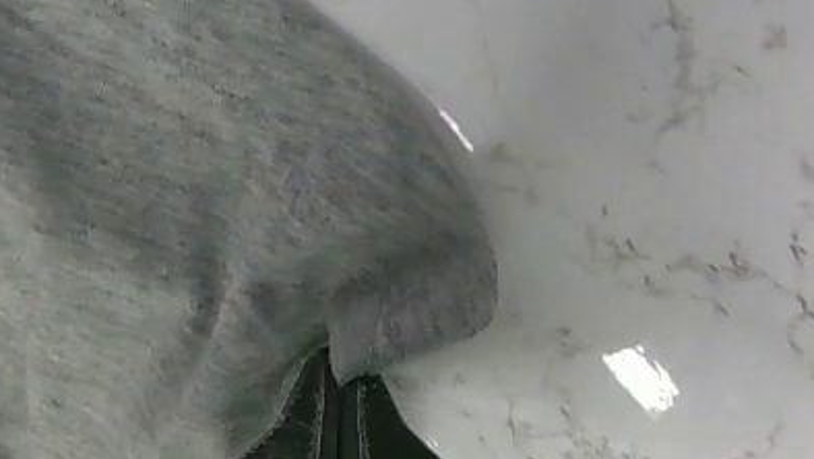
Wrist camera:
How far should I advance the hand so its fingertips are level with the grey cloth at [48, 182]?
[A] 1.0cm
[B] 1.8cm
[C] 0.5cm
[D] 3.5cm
[D]
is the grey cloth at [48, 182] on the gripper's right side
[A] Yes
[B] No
[B]
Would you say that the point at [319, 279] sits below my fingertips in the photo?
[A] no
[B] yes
[A]
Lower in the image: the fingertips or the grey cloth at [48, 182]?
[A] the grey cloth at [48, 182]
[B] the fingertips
[B]
